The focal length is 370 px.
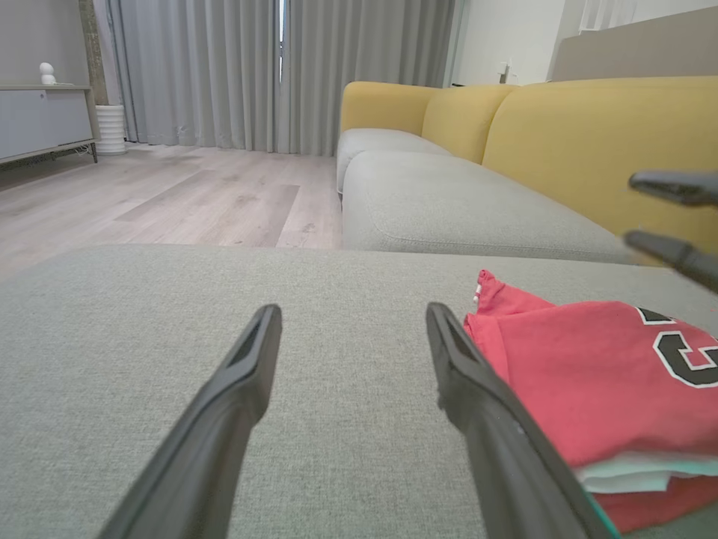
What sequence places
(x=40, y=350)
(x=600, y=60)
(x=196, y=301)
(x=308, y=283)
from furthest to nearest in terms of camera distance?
(x=600, y=60) → (x=308, y=283) → (x=196, y=301) → (x=40, y=350)

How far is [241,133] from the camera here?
350.5 cm

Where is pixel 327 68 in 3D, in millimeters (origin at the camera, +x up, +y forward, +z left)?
(1798, 3311, 278)

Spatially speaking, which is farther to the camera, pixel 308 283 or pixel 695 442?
pixel 308 283

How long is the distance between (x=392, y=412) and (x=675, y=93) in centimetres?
93.3

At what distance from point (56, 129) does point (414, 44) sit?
2.803 metres

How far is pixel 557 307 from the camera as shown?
25.4 cm

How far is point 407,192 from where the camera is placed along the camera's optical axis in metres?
0.864

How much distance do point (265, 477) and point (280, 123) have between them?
12.104ft

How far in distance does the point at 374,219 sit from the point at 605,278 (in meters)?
0.415

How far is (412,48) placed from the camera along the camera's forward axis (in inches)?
128.88

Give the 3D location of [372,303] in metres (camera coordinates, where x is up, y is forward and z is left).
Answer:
(-0.031, 0.331, -0.012)

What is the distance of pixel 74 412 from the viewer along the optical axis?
202mm

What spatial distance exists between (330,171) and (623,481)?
9.488ft

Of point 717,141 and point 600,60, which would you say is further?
point 600,60

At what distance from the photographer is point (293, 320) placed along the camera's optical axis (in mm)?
297

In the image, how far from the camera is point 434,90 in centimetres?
263.4

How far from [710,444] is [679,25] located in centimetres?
138.7

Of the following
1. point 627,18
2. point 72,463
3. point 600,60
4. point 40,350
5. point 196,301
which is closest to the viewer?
point 72,463

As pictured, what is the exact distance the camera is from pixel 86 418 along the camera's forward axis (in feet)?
0.649

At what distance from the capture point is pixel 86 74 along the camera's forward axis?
272.2 centimetres

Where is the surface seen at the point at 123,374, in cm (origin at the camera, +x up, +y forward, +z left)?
(-6.9, 23.0, 15.4)

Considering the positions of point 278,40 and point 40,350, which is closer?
point 40,350
